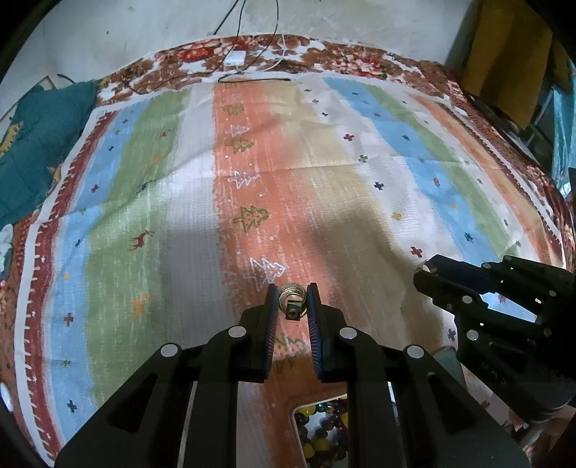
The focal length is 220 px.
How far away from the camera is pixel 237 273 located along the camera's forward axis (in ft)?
0.719

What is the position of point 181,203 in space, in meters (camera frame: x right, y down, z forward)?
(-0.142, -0.045, 0.258)

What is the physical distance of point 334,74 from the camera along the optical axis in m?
0.567

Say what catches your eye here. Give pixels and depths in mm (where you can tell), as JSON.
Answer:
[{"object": "striped cloth", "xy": [180, 202], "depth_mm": 259}, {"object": "teal cushion", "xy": [40, 140]}, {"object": "dark stone setting", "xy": [292, 301], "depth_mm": 122}]

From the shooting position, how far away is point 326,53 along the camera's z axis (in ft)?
2.030

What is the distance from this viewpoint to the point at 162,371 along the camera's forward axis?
2.10 inches

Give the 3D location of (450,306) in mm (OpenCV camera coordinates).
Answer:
(100, 43, 109)

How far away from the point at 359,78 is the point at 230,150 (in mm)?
588

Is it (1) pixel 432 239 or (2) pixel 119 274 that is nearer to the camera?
(2) pixel 119 274

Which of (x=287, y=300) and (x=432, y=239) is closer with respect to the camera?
(x=287, y=300)

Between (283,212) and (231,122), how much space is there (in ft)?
0.754

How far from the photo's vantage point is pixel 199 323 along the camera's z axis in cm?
18.5

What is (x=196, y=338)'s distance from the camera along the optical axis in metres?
0.176

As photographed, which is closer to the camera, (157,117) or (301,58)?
(157,117)

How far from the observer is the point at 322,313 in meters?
0.094

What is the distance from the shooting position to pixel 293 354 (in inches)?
7.19

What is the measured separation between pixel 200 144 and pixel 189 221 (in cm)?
15.7
